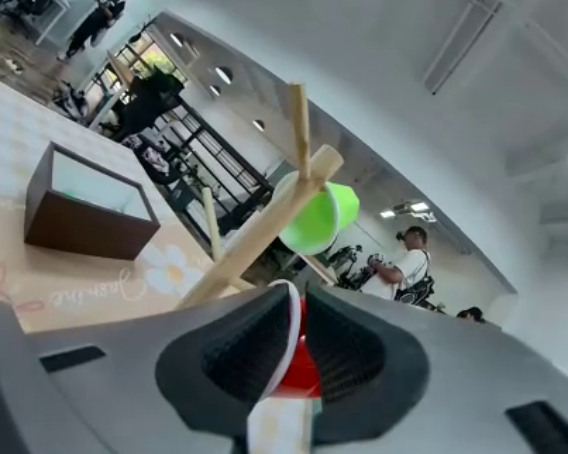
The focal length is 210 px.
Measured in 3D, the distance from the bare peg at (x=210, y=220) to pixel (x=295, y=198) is 80 mm.
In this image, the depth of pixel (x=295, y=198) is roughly 153 mm.
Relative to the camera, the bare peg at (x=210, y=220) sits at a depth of 183 mm.
